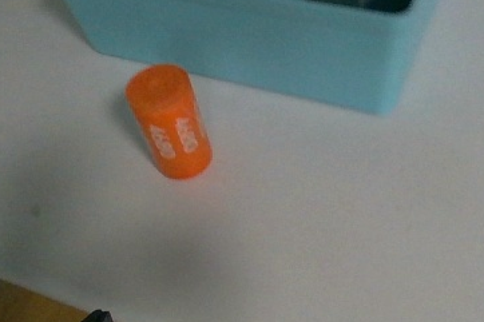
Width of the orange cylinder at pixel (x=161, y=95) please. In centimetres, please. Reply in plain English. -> Measured across, the orange cylinder at pixel (x=161, y=95) comes to 4.2 centimetres.
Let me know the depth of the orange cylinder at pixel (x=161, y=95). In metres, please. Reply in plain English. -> The distance from the camera to the orange cylinder at pixel (x=161, y=95) is 0.362 metres.
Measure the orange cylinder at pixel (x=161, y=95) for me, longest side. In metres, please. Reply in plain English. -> The maximum extent of the orange cylinder at pixel (x=161, y=95) is roughly 0.087 metres.
